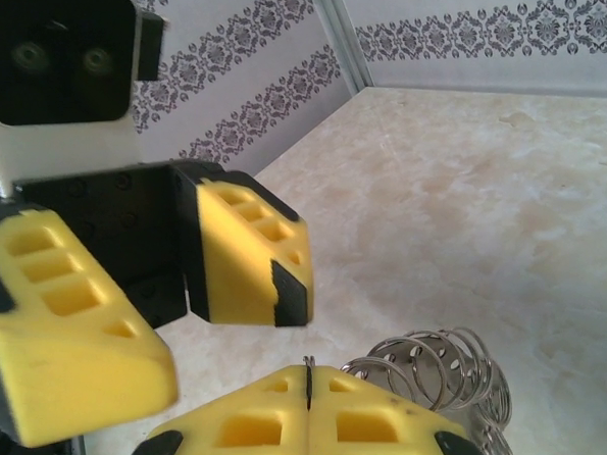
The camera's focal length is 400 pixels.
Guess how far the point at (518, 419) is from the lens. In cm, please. 27.1
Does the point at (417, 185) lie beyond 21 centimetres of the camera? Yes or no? yes
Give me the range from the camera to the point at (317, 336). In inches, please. 16.0
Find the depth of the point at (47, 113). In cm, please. 13.1
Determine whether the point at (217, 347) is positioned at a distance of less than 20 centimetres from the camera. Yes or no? no
